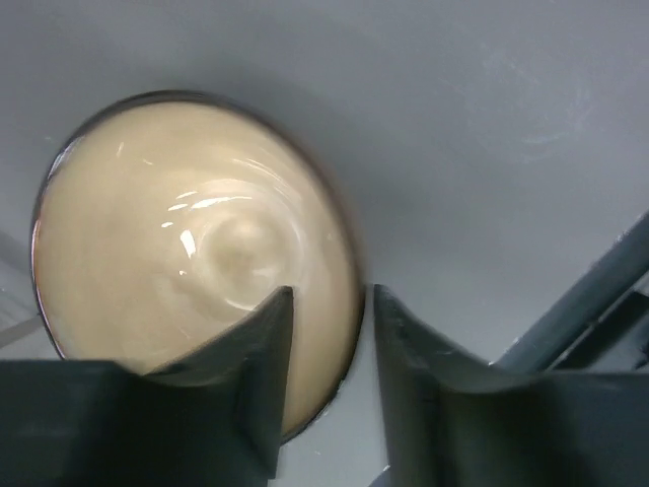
The spot at pixel (578, 206) from the spot at pixel (601, 303), distance?
A: 1.9 inches B: 4.1 inches
A
Checking: how far is the spot at pixel (609, 57) from the spot at pixel (206, 80)?
A: 6.6 inches B: 4.3 inches
A
what's the real distance the spot at pixel (578, 187) to the spot at pixel (83, 86)
A: 4.9 inches B: 9.3 inches
B
What's the camera depth reading for the spot at pixel (601, 303)?
A: 1.7 inches B: 7.0 inches C: 3.4 inches
B
